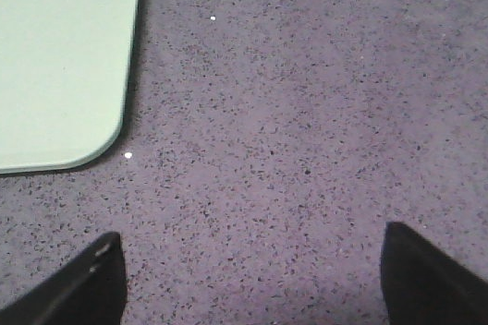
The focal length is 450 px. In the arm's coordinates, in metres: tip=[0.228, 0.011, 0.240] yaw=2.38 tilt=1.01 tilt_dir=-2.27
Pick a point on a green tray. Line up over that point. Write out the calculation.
Green tray: at (46, 4)
Going straight down, the gripper lands: below the picture
Offset right in the picture ≈ -0.193 m
Offset up in the picture ≈ 0.288 m
Picture right, in the arm's axes = (cos(yaw), sin(yaw)) = (cos(2.38), sin(2.38)) = (-0.724, 0.690)
Picture up, in the arm's axes = (-sin(yaw), cos(yaw)) = (-0.690, -0.724)
Move = offset right × picture right + offset up × picture up = -0.193 × (-0.724, 0.690) + 0.288 × (-0.690, -0.724) = (-0.059, -0.342) m
Goal = tip + move = (0.228, 0.011) + (-0.059, -0.342) = (0.169, -0.331) m
Distance to move = √((-0.059)² + (-0.342)²) = 0.347 m
Lined up before the move (within 0.02 m)? 0.347 ≥ 0.02, so no
